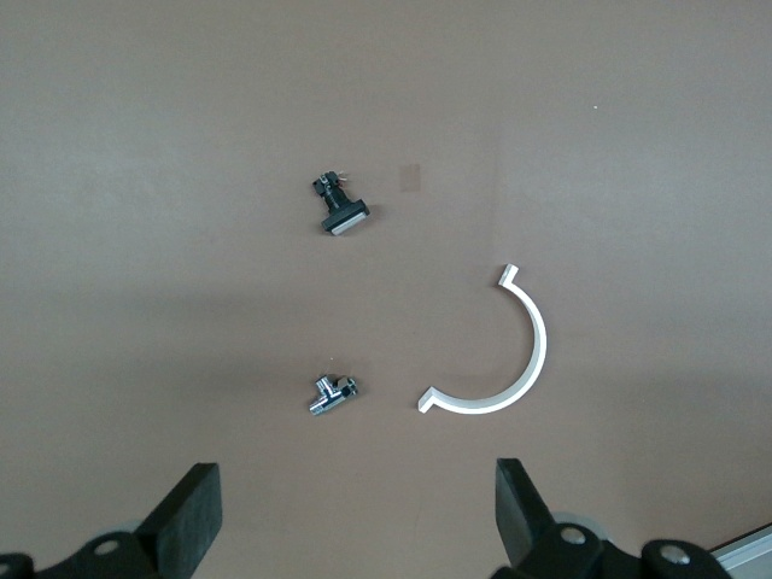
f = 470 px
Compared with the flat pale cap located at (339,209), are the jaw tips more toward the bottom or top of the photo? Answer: bottom
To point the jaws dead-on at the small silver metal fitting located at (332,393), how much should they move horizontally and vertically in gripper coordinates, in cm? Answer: left: 5.6cm; down: 8.3cm
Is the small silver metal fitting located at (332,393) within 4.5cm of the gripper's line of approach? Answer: no
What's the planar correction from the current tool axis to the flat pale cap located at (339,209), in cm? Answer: left: 4.4cm; up: 12.3cm
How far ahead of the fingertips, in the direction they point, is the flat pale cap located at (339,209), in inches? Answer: 13.6in
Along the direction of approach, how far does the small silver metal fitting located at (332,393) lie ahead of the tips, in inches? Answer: 14.3in
